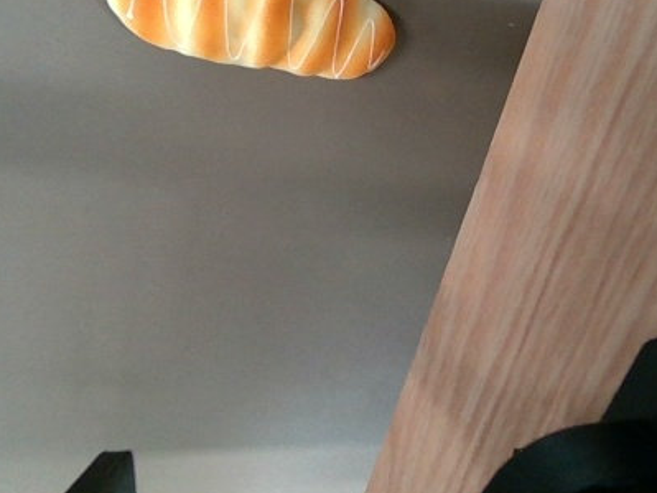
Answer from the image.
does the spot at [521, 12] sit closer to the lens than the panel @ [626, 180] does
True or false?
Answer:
False
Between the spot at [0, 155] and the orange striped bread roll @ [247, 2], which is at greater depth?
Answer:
The spot at [0, 155]
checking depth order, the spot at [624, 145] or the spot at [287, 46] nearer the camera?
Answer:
The spot at [624, 145]
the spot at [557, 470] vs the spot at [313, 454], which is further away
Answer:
The spot at [313, 454]
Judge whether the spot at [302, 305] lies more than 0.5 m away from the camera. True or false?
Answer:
False
